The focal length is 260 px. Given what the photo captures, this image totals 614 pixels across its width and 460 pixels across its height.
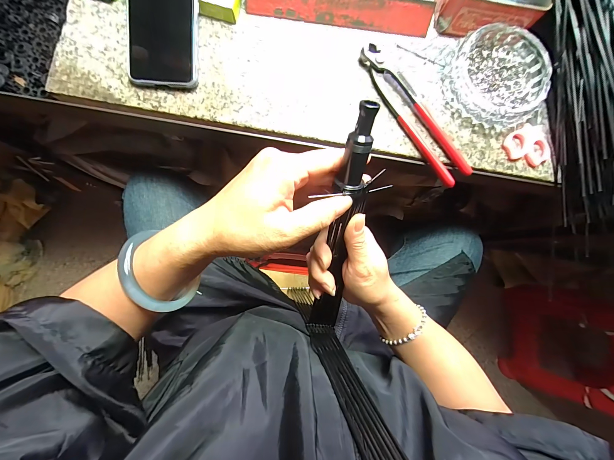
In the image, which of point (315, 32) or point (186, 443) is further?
point (315, 32)

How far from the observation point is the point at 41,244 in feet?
3.247

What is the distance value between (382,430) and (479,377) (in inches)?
7.26

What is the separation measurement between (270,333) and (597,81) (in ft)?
1.494

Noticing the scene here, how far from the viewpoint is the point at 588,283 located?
0.921m

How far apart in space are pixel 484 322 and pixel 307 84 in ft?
4.180

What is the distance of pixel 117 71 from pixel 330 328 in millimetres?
406

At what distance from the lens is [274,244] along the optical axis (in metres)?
0.174

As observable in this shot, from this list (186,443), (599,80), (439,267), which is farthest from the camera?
(439,267)

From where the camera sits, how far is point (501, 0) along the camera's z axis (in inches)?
13.35

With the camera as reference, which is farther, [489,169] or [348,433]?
[489,169]

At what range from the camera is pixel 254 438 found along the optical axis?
17.2cm

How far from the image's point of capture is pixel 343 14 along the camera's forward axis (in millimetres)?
323

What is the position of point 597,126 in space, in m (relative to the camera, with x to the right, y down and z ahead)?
(0.333, -0.119, 0.297)

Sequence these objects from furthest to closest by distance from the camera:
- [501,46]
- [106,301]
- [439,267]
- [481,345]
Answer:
[481,345]
[439,267]
[501,46]
[106,301]

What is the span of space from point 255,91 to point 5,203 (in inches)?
44.02

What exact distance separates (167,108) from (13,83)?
0.179 meters

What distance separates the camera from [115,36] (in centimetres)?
30.2

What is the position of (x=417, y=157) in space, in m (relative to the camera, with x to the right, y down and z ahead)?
(0.139, -0.091, 0.325)

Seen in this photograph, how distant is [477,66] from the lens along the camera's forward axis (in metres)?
0.331

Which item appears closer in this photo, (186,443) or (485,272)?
(186,443)

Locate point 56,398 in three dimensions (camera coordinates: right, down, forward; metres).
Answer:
(-0.176, 0.118, 0.181)

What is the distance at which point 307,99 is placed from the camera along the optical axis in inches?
12.50
